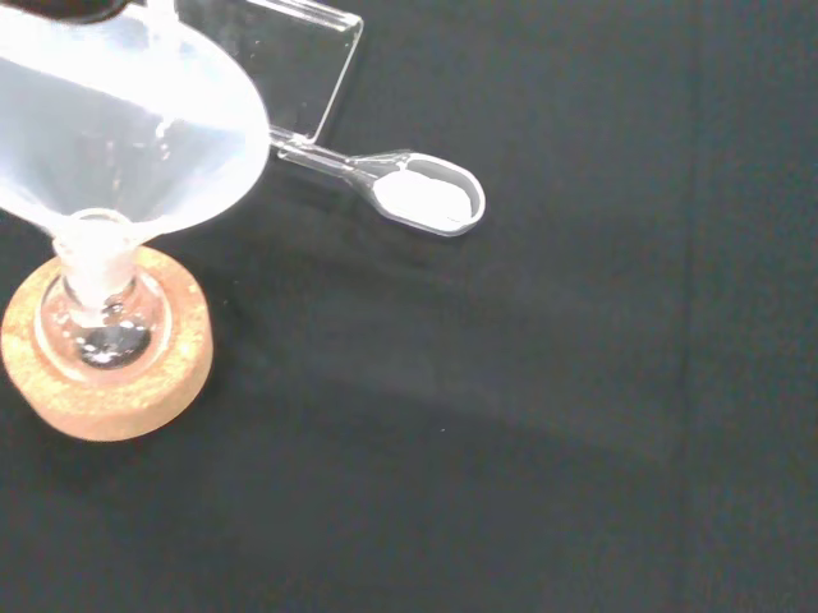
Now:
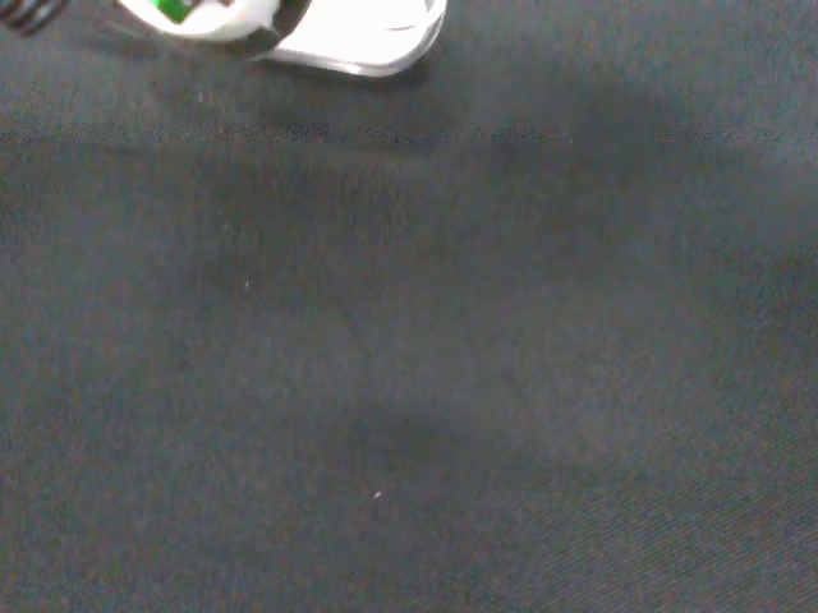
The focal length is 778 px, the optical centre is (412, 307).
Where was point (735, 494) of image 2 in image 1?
[594, 438]
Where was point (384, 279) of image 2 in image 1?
[450, 334]
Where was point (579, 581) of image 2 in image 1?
[531, 467]
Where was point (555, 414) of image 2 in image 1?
[523, 400]
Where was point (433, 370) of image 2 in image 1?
[472, 377]
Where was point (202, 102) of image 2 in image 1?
[362, 239]
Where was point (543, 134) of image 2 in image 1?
[522, 272]
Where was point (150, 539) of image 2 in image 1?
[355, 438]
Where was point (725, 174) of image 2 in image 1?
[601, 300]
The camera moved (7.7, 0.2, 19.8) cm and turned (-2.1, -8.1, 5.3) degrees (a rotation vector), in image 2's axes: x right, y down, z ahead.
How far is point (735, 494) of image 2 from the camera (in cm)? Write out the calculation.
Same point in image 1: (594, 438)
Lens distortion: small
With the camera's turn undone = (594, 438) rotated by (2.1, 8.1, -5.3) degrees = (724, 391)
Shift in y = 391 - 494 = -103 px
Pixels from centre = 391 - 307 = 84 px
Depth = (focal length * move down - pixels from centre * move ahead) / shift = (778 * 0.2 - 84 * 19.8) / (-103) = (155.6 - 1663.2) / (-103) = -1507.6 / (-103) = 14.6 cm
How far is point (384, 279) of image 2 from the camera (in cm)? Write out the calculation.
Same point in image 1: (450, 334)
Lens distortion: small
With the camera's turn undone = (450, 334) rotated by (2.1, 8.1, -5.3) degrees = (563, 297)
Shift in x = 563 - 384 = 179 px
Pixels from centre = 563 - 412 = 151 px
Depth = (focal length * move right - pixels from centre * move ahead) / shift = (778 * 7.7 - 151 * 19.8) / 179 = (5990.6 - 2989.8) / 179 = 3000.8 / 179 = 16.8 cm
